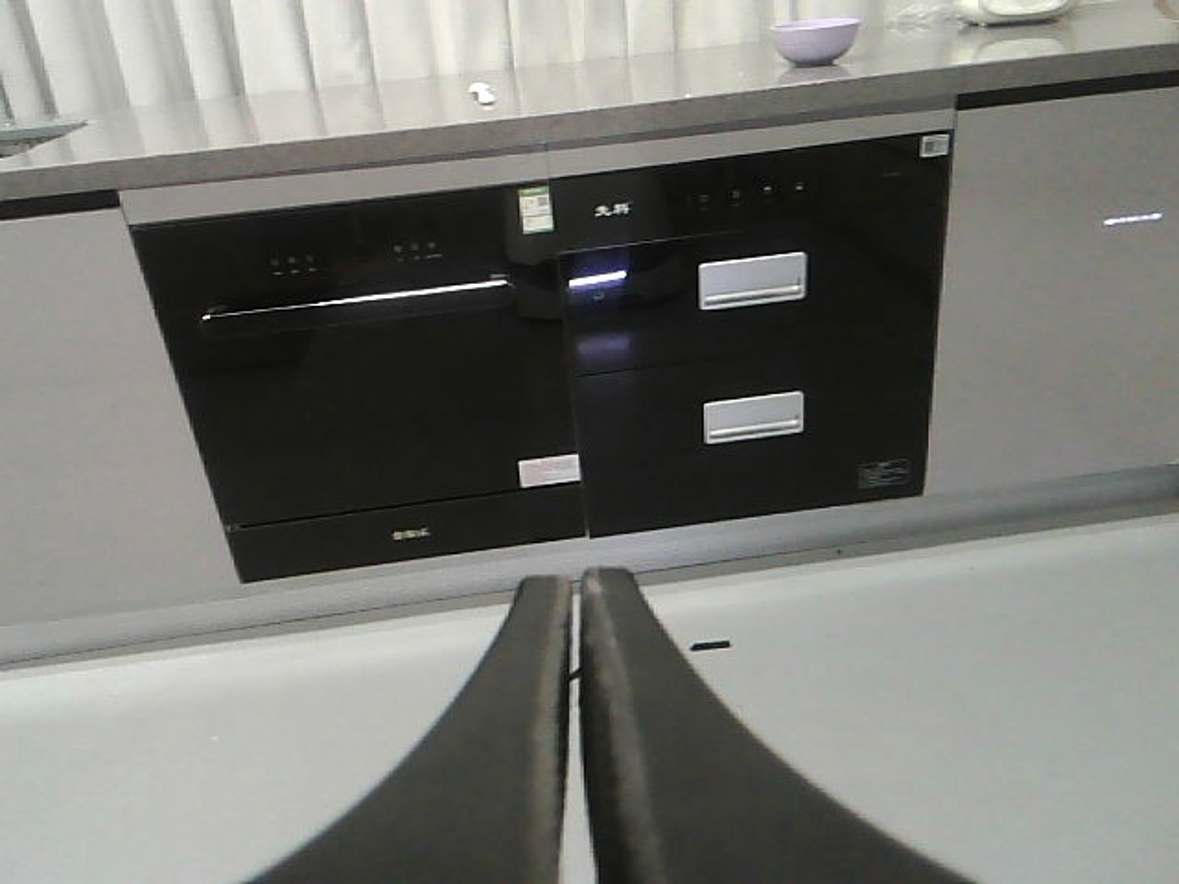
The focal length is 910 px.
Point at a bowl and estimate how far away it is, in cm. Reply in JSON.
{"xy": [813, 41], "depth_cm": 135.3}
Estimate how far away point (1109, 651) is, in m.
1.354
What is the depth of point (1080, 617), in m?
1.426
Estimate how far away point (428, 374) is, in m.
1.450
